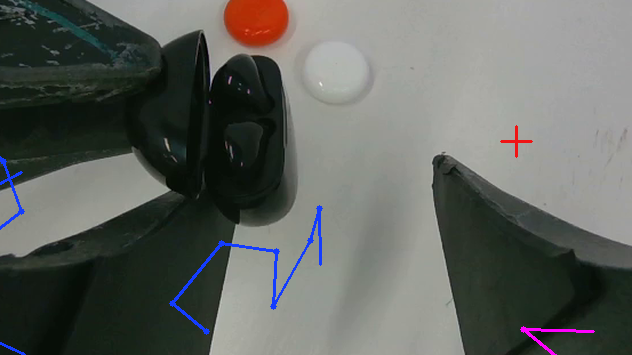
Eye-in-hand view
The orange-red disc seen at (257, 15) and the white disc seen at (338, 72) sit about 8 centimeters from each other.
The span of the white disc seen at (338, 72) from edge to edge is 5 centimeters.
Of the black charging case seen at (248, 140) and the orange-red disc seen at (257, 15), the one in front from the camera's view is the black charging case.
